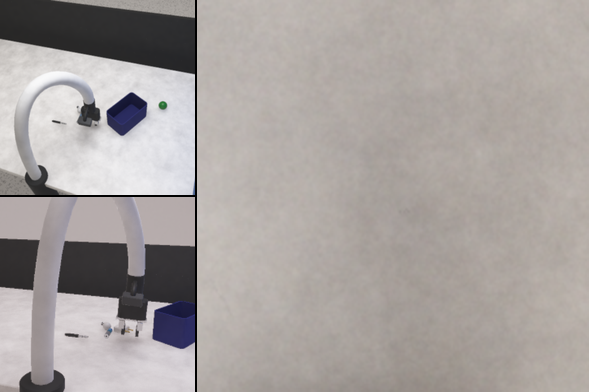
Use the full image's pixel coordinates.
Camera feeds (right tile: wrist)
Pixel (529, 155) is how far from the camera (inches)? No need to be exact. 5 inches
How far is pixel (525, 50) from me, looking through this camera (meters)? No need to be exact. 0.13 meters
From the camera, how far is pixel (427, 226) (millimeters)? 132 millimeters
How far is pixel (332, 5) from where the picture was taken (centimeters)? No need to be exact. 13 centimeters
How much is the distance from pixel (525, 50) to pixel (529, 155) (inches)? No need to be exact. 1 inch
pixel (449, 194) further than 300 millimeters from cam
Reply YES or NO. NO
